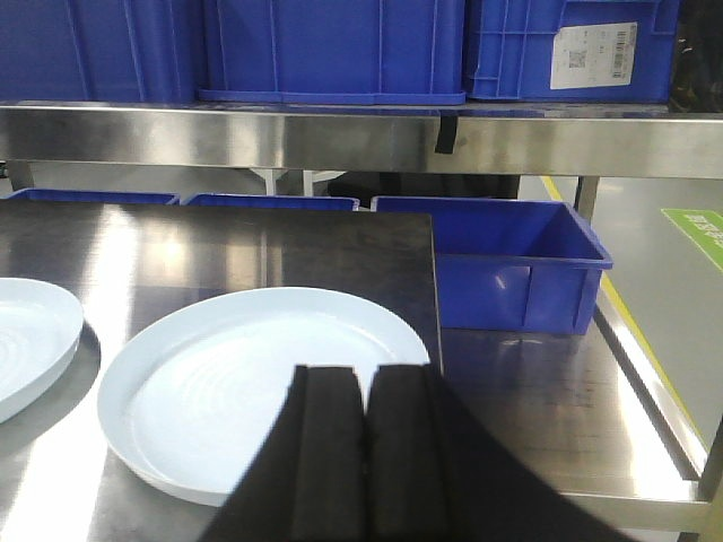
<question>So which is further, point (x=461, y=435) or point (x=260, y=101)?
1. point (x=461, y=435) 2. point (x=260, y=101)</question>
<answer>2.</answer>
<question>So which is further, point (x=717, y=81) or point (x=280, y=86)?
1. point (x=280, y=86) 2. point (x=717, y=81)</question>
<answer>1.</answer>
<question>So which is further, point (x=60, y=239) or point (x=473, y=515)?
1. point (x=473, y=515) 2. point (x=60, y=239)</question>
<answer>2.</answer>
<question>How far is point (x=506, y=267) from where the picture was taken?
1. 480 millimeters 2. 321 millimeters 3. 1073 millimeters 4. 718 millimeters</question>
<answer>3.</answer>
<question>Using depth, how far is point (x=473, y=515) from point (x=280, y=86)?
1. 1676 millimeters 2. 740 millimeters 3. 1114 millimeters</question>
<answer>2.</answer>
<question>Next, the distance between point (x=506, y=267) and point (x=60, y=239).
1. 83 millimeters 2. 788 millimeters 3. 373 millimeters 4. 176 millimeters</question>
<answer>2.</answer>
